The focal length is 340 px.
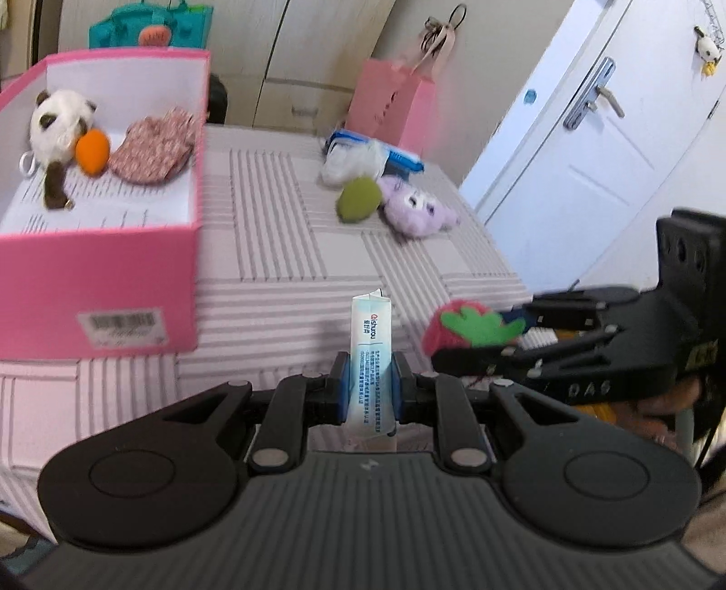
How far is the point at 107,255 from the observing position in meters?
0.108

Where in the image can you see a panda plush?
[56, 127]

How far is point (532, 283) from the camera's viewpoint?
1229mm

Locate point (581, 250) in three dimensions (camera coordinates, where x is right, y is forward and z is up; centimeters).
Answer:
(85.2, 114.8, 11.6)

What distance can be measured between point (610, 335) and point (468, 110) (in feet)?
2.286

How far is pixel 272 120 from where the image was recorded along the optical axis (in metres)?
1.084

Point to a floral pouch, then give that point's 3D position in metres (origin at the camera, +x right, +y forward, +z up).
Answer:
(154, 148), at (-0.201, 0.256, 0.124)

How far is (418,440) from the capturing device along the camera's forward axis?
216 mm

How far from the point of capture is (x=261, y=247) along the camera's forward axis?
0.281 meters

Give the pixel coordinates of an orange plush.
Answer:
(92, 151)

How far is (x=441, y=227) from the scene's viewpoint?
0.384 metres

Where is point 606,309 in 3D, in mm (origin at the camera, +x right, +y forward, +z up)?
(160, 184, -20)

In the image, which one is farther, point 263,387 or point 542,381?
point 263,387

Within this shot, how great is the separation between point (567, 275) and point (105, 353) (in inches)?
60.06

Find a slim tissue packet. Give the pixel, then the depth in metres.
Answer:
(370, 358), 0.141 metres

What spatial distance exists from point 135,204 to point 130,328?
6.16 inches

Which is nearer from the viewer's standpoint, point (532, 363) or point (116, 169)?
point (532, 363)

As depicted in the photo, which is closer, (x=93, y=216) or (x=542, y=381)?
(x=542, y=381)

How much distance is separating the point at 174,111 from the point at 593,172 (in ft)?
3.351

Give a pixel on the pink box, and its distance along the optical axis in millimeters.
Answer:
(100, 282), 116 millimeters

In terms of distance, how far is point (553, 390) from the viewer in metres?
0.134

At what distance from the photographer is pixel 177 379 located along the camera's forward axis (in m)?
0.181
